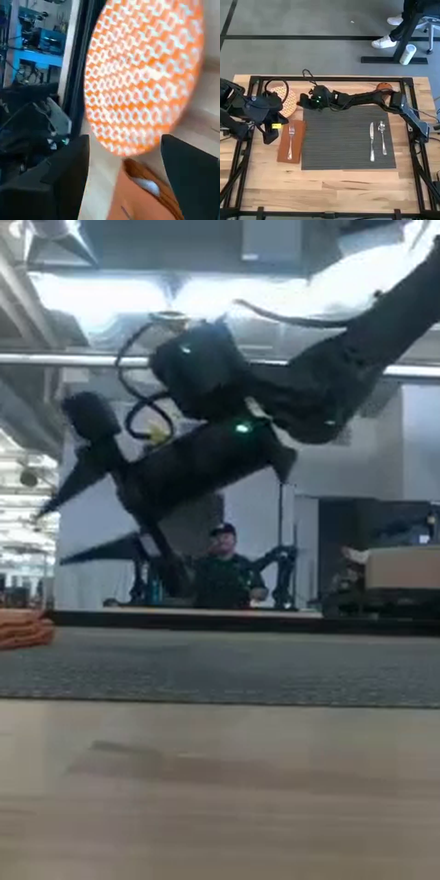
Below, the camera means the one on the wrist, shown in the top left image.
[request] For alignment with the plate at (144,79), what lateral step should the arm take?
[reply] Right by 2.9 cm
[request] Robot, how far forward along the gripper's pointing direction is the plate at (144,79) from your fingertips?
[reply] About 12.9 cm
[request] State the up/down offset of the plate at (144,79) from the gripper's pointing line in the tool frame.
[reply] Up by 0.8 cm
